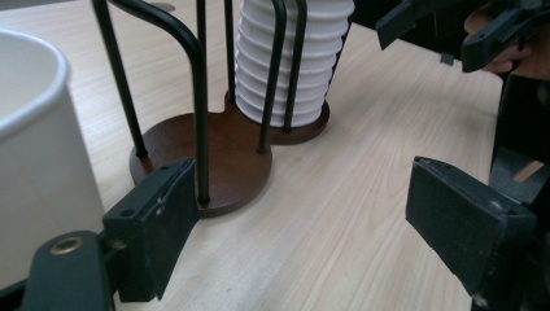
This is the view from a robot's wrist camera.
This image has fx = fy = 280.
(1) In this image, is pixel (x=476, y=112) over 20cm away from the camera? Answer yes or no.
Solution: yes
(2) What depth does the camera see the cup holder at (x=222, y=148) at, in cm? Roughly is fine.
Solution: 23cm
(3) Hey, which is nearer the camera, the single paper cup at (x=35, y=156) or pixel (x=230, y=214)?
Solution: the single paper cup at (x=35, y=156)
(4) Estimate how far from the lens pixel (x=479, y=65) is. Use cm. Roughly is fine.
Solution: 19cm
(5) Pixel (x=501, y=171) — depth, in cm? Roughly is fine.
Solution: 141cm
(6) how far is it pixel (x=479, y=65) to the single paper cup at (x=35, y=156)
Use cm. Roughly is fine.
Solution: 25cm
